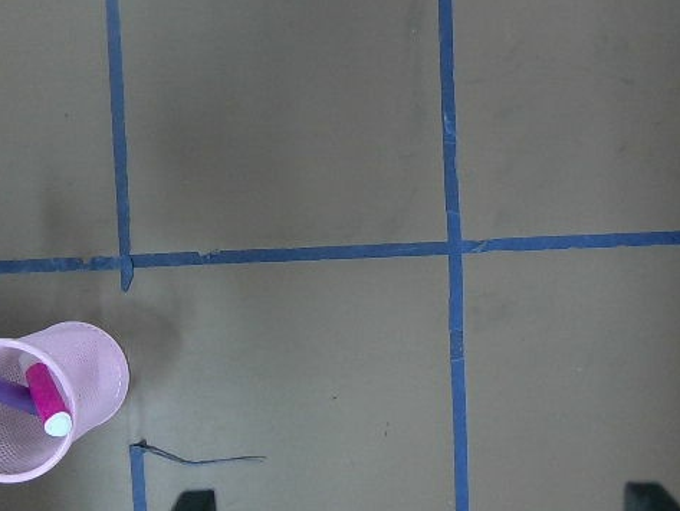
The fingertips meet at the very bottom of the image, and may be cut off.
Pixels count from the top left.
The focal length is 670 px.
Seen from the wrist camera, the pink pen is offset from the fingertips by 7.8 inches to the left.
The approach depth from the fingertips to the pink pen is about 9.1 inches.
